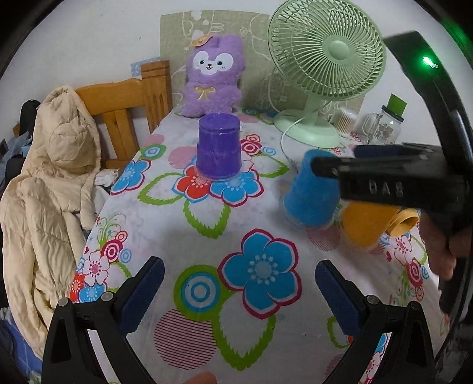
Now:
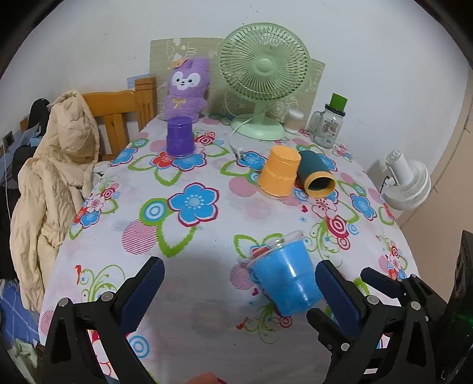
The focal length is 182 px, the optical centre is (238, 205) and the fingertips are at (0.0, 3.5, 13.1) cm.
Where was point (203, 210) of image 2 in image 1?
[279, 284]
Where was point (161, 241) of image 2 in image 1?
[224, 348]
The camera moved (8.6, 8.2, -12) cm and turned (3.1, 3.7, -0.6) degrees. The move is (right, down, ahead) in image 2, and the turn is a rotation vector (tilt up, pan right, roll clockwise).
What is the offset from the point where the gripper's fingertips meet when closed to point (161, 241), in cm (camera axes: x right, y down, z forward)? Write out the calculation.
Same point in image 1: (224, 348)
Lens distortion: too large to triangulate
Depth by eye ≈ 23.5 cm
Right of the camera ≈ -10.8 cm
Down from the camera ≈ 5.0 cm
Offset = (right, down, depth) − fingertips = (-10.8, 5.0, 23.5) − (0.0, 3.5, 13.1) = (-10.8, 1.5, 10.4) cm
Is that point where the fingertips would close? no
